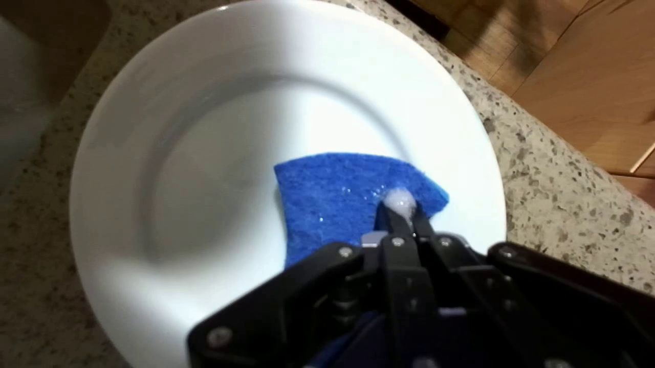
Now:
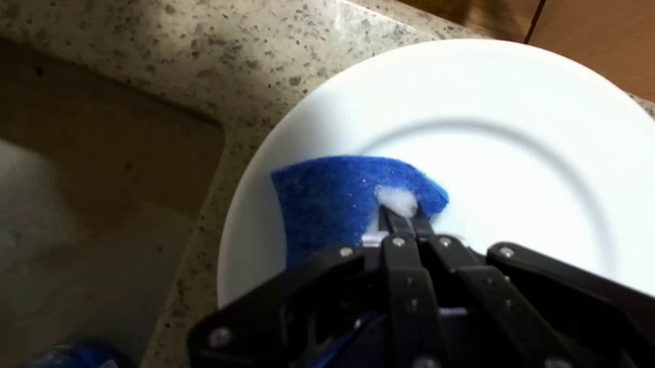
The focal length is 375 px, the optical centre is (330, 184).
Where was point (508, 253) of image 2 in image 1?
on the gripper
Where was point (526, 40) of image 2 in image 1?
[543, 57]
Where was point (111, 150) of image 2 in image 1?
[66, 32]
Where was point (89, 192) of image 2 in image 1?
[38, 65]
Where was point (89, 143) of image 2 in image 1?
[47, 20]
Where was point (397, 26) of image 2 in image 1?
out of view
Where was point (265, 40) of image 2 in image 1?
out of view
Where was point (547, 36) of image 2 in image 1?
[560, 54]
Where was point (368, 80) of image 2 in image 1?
out of view
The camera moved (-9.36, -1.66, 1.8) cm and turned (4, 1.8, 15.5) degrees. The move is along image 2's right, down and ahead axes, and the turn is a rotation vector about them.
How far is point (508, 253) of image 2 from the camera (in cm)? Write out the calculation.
Same point in image 1: it moves with the camera, so can't triangulate
Depth by eye ≈ 11.9 cm
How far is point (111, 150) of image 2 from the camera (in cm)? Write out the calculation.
Same point in image 1: (66, 32)
Lens distortion: small
Without the rotation = (66, 32) rotated by (-4, -1.8, -15.5) degrees = (25, 135)
Parallax in x = 25 - 111 = -86 px
Pixels from centre = 25 - 330 = -305 px
Depth = (focal length * move right - pixels from centre * move ahead) / parallax = (375 * (-9.36) - (-305) * 1.8) / (-86) = (-3510 - (-549)) / (-86) = -2961 / (-86) = 34.4 cm
